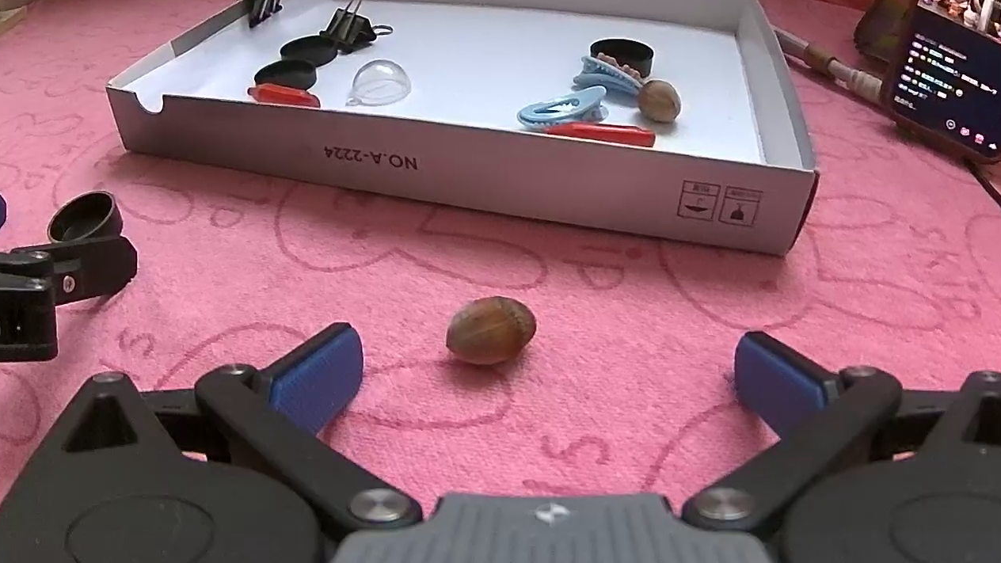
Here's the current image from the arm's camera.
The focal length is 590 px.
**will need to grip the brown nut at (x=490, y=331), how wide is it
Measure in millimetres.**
I'd say 24 millimetres.

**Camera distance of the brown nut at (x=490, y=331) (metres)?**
The depth is 0.150 metres.

